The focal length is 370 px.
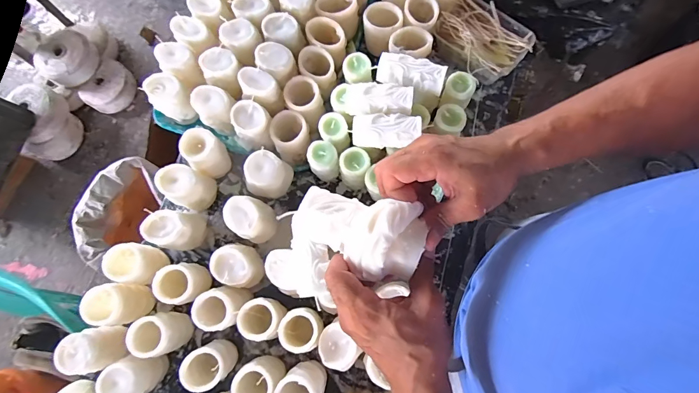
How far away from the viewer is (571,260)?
0.267m

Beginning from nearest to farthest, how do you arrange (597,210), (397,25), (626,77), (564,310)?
1. (564,310)
2. (597,210)
3. (626,77)
4. (397,25)

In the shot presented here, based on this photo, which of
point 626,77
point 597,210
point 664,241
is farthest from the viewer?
point 626,77

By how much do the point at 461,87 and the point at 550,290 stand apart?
443 mm

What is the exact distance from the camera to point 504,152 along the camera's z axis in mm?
324

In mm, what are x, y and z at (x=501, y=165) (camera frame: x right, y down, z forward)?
(133, -28, 321)

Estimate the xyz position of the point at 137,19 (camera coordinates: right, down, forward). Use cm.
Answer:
(-91.6, -76.7, 158.8)

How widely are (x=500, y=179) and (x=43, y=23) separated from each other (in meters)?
2.130

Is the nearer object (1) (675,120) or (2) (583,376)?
(2) (583,376)

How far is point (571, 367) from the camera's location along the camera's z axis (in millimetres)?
231

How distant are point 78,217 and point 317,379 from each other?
713 millimetres

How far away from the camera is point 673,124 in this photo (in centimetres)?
31.9

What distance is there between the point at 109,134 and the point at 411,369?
63.82 inches

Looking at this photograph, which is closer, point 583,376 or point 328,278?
point 583,376

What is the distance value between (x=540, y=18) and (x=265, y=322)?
2.507 ft

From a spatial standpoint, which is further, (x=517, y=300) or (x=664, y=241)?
(x=517, y=300)

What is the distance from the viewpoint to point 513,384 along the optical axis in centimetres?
27.9

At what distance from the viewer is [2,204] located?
58.43 inches

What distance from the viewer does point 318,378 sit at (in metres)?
0.562

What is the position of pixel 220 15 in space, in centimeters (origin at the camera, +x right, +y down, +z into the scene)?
(-23.4, -32.8, 66.5)

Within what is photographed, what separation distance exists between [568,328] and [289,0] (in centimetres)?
67.8

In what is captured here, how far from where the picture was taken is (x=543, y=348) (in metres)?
0.256

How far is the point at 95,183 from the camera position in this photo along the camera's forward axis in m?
0.880
